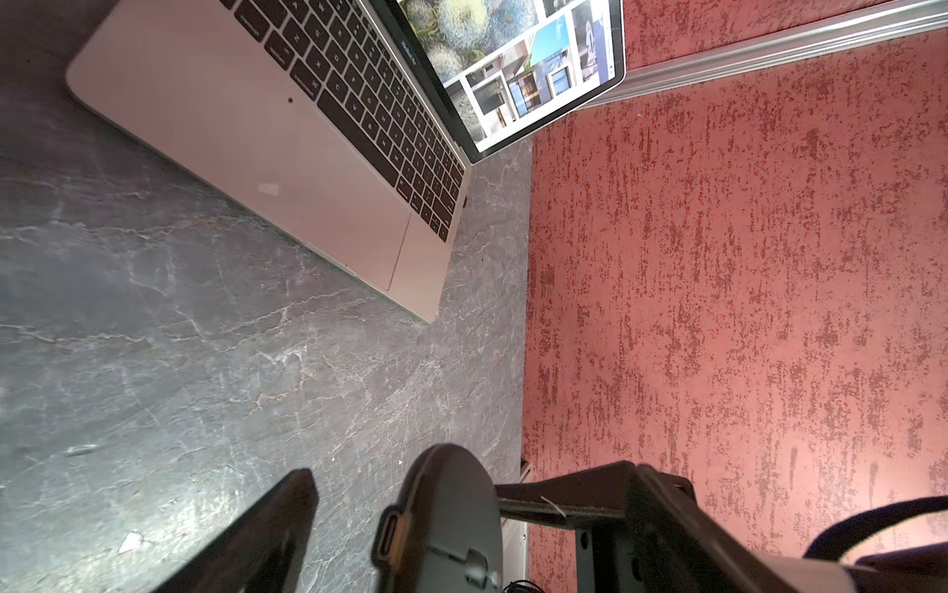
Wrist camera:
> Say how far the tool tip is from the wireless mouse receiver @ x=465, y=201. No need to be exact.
39 centimeters
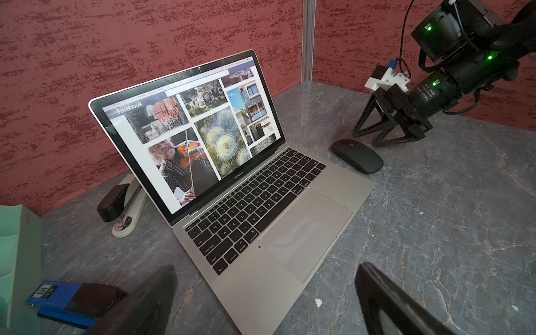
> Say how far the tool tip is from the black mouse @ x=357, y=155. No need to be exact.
36 centimeters
